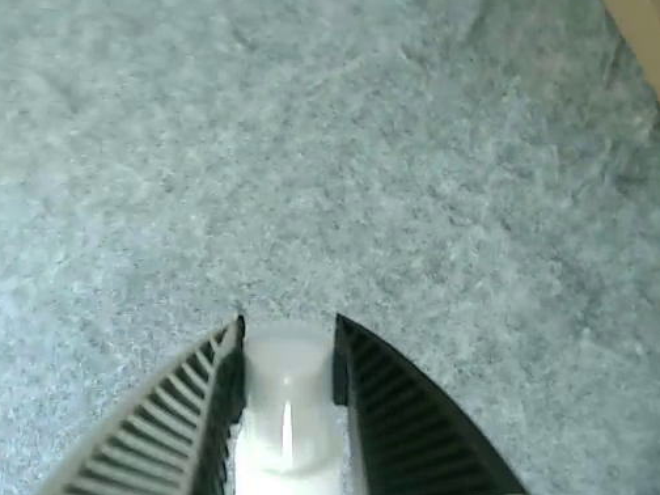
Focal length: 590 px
depth to the point at (474,360): 262 millimeters.
farthest of the point at (101,444) and the point at (464,283): The point at (464,283).
distance between the point at (464,283) and the point at (613,440): 91 millimeters.
range to the point at (347,313): 274 millimeters.
3D dist the point at (494,461) to the point at (562,242): 177 millimeters.
lens-to-point at (613,440) distance: 251 millimeters.
extra depth of the point at (562,242) over the point at (494,461): 159 millimeters.
the point at (347,313)–the point at (474,360) distance: 61 millimeters.
